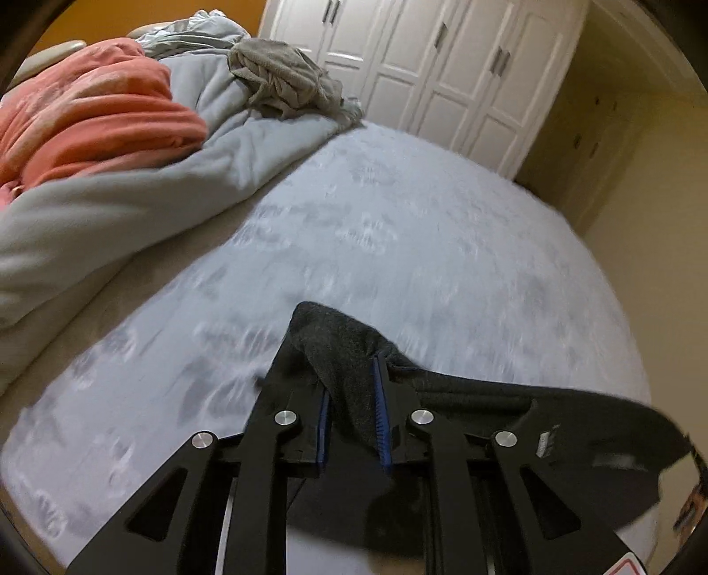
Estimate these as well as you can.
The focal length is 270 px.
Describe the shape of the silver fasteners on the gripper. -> The silver fasteners are round, like small discs.
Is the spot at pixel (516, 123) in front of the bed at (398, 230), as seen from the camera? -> no
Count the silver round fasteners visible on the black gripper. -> Four
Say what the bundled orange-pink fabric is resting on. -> The orange-pink fabric is resting on the light grey bedding.
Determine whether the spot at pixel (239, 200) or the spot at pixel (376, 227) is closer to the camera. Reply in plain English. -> That would be the spot at pixel (239, 200).
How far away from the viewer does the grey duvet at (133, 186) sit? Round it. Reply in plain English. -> I'd say 22cm.
